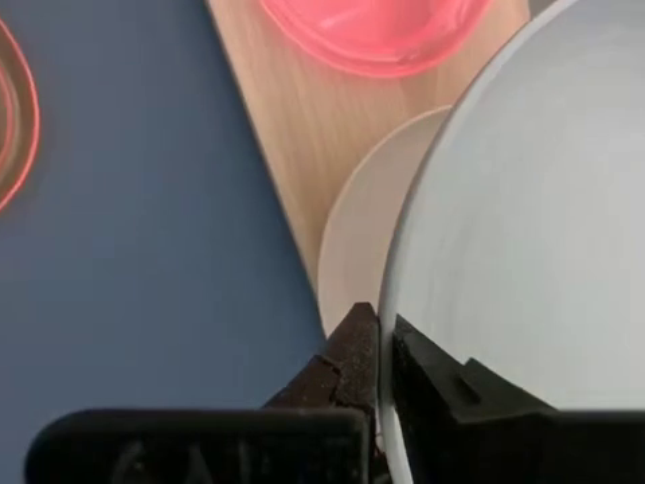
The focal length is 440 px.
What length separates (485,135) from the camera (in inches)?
4.54

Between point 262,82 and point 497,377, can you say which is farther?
point 262,82

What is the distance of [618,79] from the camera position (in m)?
0.125

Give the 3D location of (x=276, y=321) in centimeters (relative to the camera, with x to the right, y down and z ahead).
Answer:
(-3.2, 5.7, 31.0)

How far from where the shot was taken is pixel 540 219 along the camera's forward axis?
131 millimetres

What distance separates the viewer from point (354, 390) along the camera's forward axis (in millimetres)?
64

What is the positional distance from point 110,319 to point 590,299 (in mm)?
264

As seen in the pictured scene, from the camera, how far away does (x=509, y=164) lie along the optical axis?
0.401 feet

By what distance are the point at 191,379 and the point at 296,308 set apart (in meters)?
0.086

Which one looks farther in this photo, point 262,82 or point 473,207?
point 262,82

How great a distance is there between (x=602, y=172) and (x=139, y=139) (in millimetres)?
242

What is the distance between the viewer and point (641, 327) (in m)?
0.146

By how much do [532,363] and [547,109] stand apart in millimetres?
77

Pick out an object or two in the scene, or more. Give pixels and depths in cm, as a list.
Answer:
- cream plate (363, 229): 27.0 cm
- pale mint-white plate (598, 229): 13.8 cm

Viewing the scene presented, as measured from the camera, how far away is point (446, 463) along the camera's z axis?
0.198 feet

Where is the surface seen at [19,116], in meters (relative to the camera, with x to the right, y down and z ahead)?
(-0.169, -0.070, 0.246)

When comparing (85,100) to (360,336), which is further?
(85,100)

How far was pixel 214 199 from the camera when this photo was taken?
28.5 cm
